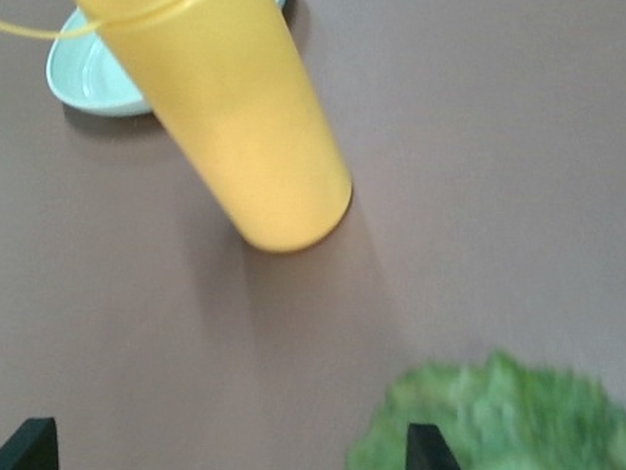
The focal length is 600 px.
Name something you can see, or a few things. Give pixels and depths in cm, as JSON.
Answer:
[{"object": "leaf", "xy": [551, 452], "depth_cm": 20.3}]

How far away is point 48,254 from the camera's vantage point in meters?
0.354

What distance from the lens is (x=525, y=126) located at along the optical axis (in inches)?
11.47

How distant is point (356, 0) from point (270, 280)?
21.4cm

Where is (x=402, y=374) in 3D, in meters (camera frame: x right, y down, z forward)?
(0.036, 0.056, 0.242)

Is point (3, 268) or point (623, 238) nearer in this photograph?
point (623, 238)

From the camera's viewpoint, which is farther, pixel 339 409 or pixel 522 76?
pixel 522 76

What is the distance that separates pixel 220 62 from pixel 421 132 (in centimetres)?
13.9

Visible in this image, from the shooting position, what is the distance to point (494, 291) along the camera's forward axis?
0.819 feet

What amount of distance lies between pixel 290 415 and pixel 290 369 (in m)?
0.020

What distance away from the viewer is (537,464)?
19.6cm

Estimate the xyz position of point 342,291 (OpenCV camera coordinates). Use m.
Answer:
(0.013, 0.025, 0.273)

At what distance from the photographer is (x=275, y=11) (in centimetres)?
21.8

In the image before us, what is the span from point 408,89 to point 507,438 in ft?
0.647

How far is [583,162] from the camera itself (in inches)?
10.63

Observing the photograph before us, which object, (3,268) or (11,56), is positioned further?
(11,56)

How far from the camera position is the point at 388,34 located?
14.37 inches

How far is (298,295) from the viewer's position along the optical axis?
0.917ft
